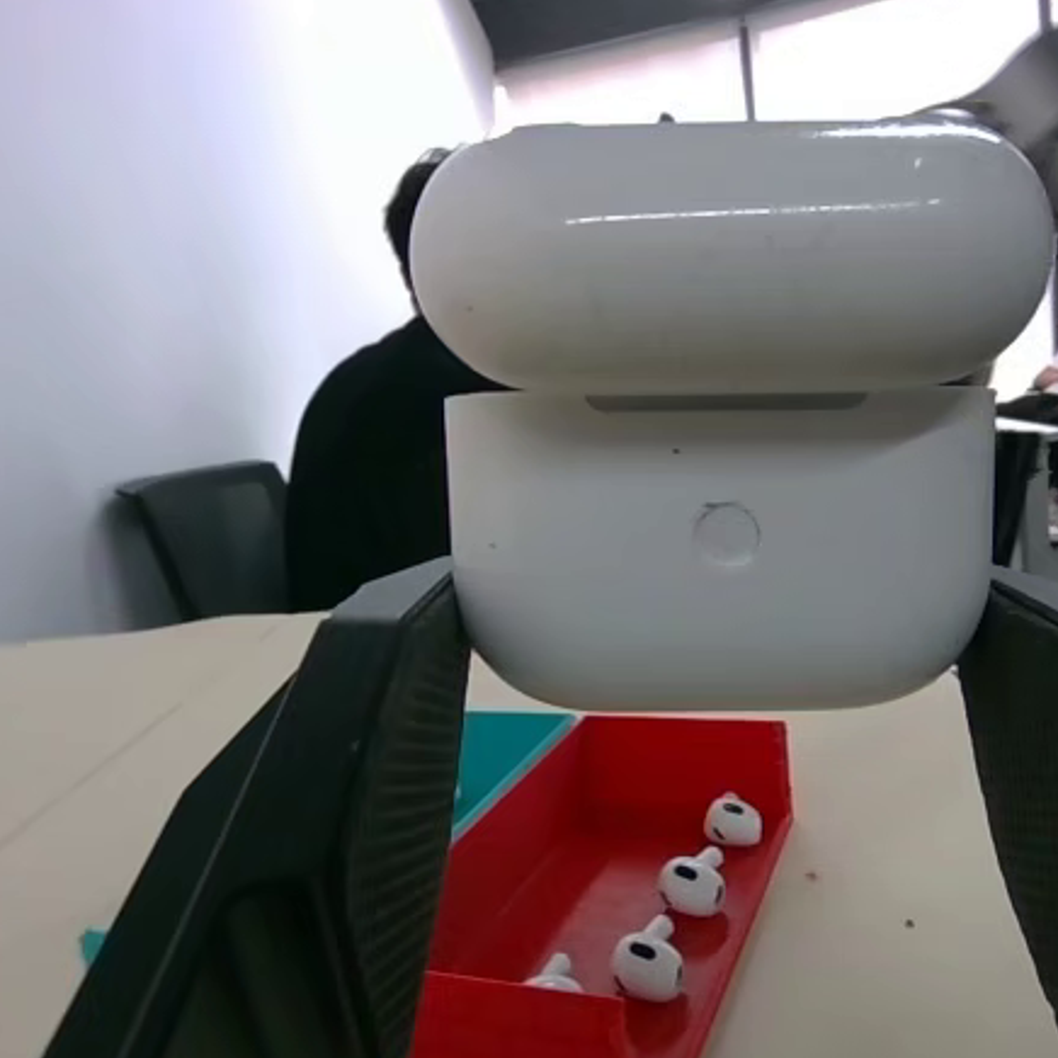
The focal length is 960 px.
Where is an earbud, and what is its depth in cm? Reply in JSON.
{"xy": [651, 969], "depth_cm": 25.3}
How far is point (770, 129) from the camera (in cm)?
7.5
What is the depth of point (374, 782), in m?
0.066
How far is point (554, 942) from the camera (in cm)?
28.2
